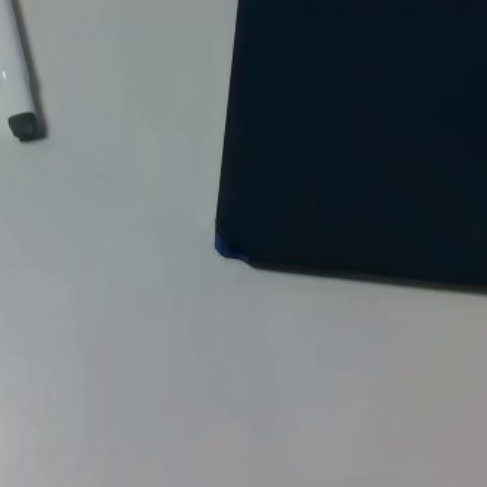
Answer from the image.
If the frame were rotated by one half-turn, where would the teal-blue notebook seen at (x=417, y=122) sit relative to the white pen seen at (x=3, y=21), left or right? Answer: left
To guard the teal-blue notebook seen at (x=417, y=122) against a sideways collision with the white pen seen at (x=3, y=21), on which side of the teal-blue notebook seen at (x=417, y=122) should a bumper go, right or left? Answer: left
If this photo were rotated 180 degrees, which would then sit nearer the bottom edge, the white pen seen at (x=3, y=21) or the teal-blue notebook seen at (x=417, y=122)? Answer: the white pen
